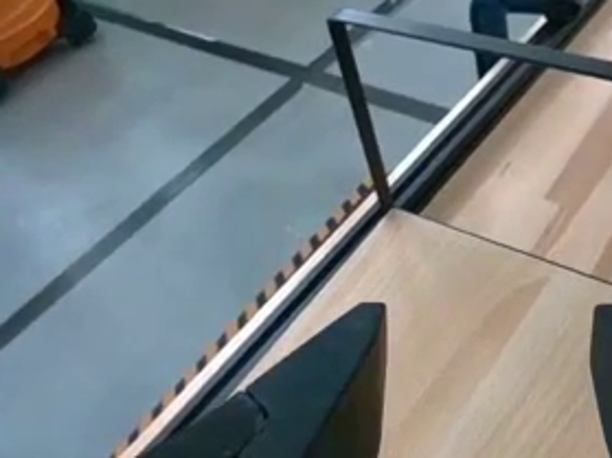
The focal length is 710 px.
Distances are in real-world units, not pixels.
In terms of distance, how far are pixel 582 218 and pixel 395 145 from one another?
58.09 inches

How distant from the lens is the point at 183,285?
176.3cm

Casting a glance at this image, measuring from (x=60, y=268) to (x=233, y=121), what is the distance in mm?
635

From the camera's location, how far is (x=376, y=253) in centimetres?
41.0

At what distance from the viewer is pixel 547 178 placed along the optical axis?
0.471 meters

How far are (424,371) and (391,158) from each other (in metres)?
1.542

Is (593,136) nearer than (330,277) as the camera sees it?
No

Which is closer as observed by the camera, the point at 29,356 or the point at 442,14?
the point at 29,356

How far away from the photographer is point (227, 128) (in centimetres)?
217.5

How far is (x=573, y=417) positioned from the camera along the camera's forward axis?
12.04 inches

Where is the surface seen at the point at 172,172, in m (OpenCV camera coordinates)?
(-0.364, -0.162, 2.096)

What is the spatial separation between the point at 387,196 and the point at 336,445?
0.357 m

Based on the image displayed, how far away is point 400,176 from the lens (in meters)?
0.494

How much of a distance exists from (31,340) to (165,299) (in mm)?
318

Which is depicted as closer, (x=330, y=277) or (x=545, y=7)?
(x=330, y=277)

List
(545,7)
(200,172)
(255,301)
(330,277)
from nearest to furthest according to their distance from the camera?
(330,277)
(545,7)
(255,301)
(200,172)

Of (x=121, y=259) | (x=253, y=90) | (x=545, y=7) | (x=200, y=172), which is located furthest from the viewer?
(x=253, y=90)

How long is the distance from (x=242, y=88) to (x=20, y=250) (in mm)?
791

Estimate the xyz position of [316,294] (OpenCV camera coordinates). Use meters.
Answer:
(0.008, 0.037, 0.404)

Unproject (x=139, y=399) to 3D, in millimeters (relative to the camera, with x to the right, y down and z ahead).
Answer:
(-336, 355, 1569)

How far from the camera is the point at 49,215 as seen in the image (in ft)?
6.940

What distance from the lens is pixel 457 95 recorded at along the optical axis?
77.56 inches

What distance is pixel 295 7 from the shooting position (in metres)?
2.611
